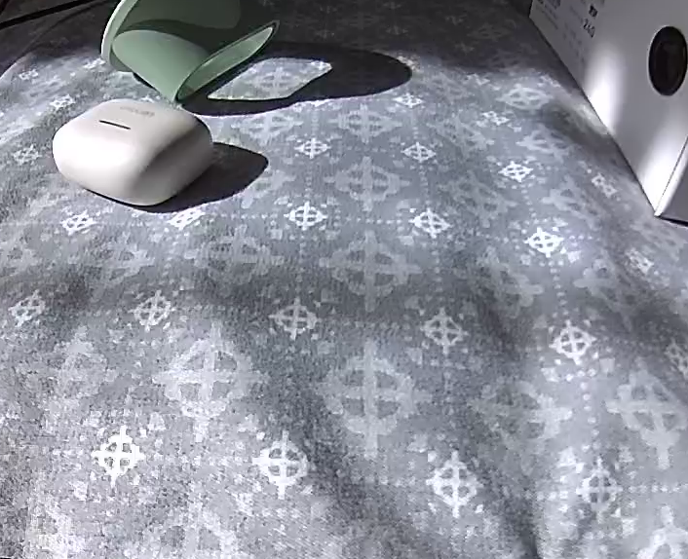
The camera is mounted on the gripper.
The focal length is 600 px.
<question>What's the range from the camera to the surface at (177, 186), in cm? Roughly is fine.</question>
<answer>18</answer>
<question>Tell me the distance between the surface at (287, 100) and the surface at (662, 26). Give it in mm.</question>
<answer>147</answer>
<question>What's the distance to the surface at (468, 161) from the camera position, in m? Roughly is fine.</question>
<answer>0.20</answer>
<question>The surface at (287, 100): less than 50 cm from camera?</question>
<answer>yes</answer>
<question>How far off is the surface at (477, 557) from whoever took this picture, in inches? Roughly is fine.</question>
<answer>4</answer>
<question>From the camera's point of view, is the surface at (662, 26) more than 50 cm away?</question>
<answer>no</answer>
